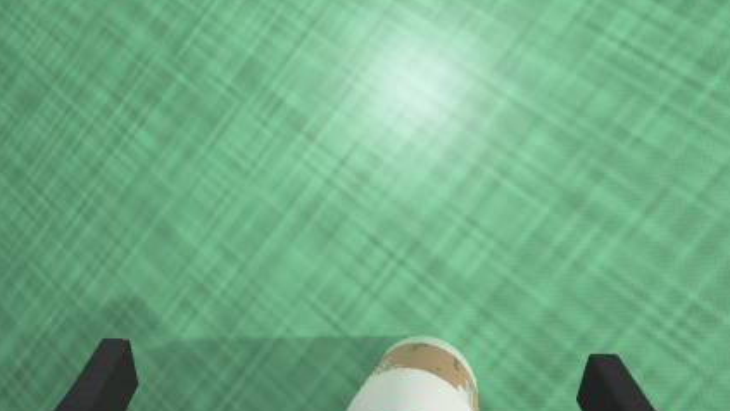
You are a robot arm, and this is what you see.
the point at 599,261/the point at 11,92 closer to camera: the point at 599,261
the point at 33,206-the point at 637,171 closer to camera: the point at 637,171
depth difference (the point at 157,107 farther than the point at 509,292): 0.038 m
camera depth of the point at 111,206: 0.257 m
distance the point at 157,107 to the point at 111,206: 0.058 m
